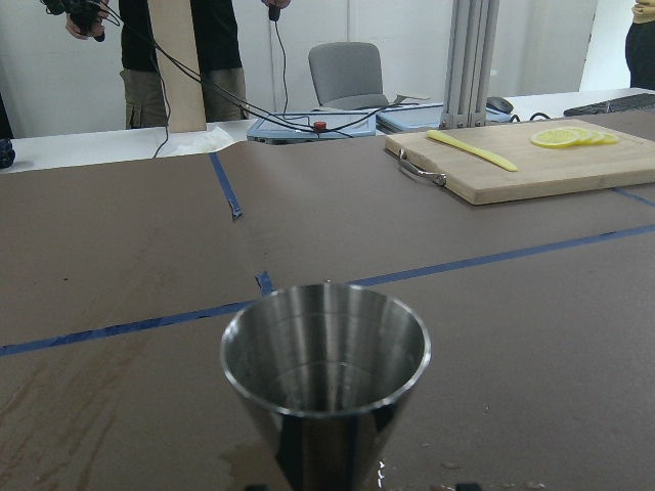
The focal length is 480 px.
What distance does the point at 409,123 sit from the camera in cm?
113.4

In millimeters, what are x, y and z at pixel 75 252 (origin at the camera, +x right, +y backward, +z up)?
(-218, -411, -3)

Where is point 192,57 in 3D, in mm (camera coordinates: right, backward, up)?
(-331, -1165, 467)

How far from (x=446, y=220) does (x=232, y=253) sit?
0.204m

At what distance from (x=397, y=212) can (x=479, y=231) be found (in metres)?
0.083

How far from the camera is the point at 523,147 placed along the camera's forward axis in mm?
609

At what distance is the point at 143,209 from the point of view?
1.629ft

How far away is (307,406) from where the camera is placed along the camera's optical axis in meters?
0.149

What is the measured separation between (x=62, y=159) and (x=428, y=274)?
0.955 metres

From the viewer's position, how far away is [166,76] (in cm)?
115.7

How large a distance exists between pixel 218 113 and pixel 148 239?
119.9 cm

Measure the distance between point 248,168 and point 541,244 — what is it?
36.7cm

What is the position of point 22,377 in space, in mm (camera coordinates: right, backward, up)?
(-175, -271, -74)

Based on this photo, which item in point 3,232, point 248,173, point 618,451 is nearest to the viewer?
point 618,451

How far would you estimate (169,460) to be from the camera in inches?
8.67

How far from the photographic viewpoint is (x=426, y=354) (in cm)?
11.0

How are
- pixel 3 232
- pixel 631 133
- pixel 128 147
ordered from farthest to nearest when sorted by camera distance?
pixel 128 147 → pixel 631 133 → pixel 3 232

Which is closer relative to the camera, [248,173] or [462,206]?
[462,206]

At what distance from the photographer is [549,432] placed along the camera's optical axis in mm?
231

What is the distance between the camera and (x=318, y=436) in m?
0.114

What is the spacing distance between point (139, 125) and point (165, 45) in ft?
1.480

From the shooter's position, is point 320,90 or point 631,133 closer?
point 631,133

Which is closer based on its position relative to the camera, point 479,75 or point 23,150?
point 479,75
